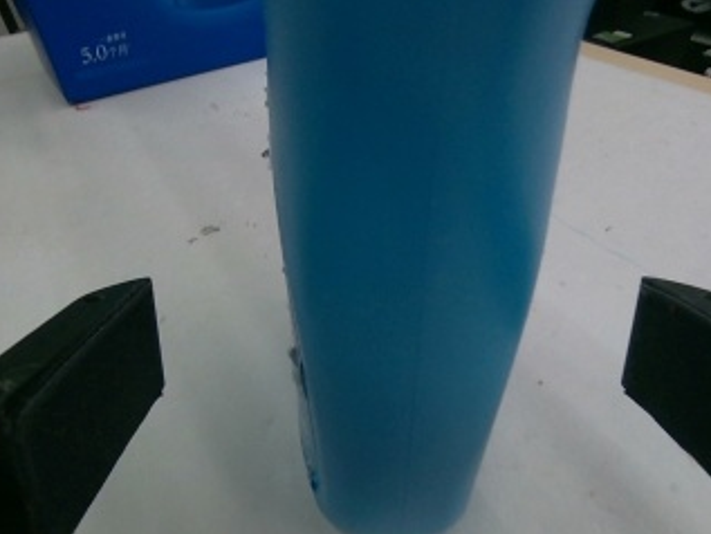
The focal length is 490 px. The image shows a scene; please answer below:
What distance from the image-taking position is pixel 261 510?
136mm

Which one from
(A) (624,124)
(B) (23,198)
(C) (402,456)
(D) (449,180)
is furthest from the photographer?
(A) (624,124)

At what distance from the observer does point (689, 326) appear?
0.08m

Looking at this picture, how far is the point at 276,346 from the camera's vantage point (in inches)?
7.04

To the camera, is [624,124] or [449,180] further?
[624,124]

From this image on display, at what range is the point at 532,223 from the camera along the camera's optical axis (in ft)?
0.24

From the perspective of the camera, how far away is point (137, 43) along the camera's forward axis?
34.1 centimetres

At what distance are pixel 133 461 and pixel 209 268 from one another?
0.285ft

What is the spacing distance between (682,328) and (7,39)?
0.60m

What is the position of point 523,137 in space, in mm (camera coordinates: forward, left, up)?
(63, -22, 17)

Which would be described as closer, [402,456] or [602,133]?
[402,456]

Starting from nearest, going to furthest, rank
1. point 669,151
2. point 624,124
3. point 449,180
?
point 449,180 → point 669,151 → point 624,124

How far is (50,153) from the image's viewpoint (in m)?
0.29

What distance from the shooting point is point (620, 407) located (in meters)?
0.16

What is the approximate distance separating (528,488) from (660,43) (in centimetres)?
165.3

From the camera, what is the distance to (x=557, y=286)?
20.1 centimetres

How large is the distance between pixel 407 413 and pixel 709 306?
5.4 centimetres

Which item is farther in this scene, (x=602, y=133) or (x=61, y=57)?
(x=61, y=57)

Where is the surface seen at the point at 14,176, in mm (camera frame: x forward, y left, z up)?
(272, 194, 52)

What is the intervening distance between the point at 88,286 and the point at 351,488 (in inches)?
5.98

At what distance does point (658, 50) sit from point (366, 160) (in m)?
1.71

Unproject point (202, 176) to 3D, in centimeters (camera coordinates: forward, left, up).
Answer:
(26.7, 8.4, 5.0)

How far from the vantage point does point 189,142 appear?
0.30 m
